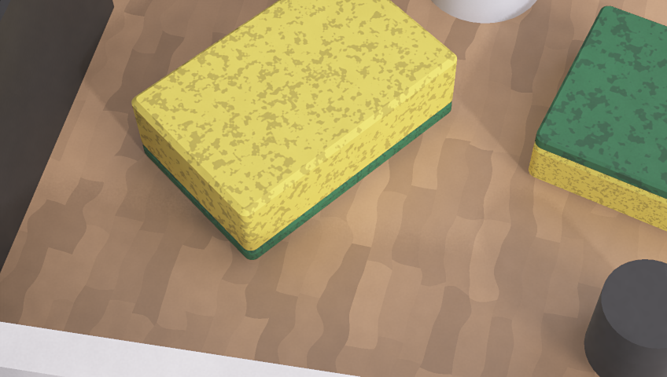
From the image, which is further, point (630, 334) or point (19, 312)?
point (19, 312)

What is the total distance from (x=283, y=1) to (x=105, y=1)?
0.08m

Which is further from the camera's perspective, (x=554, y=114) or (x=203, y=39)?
(x=203, y=39)

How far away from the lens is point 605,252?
1.436 feet

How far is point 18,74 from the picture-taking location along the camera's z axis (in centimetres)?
42.0

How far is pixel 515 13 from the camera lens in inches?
19.45

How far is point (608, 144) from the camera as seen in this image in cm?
43.1

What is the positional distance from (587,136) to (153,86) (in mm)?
156

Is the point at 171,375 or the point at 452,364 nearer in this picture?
the point at 171,375

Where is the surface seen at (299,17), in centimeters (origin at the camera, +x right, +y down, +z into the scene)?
(-1.3, -6.4, 45.4)

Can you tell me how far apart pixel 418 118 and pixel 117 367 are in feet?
0.55

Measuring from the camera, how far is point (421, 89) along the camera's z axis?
43.8 cm

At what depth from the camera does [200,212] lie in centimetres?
44.9

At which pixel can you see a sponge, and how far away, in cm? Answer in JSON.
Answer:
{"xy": [293, 112], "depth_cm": 43.1}

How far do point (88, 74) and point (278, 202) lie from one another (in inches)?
4.47

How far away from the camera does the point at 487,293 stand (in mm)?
430

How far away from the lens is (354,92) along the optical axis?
1.427ft

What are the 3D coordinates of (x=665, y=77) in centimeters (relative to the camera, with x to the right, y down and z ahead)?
(12.2, -4.1, 44.6)
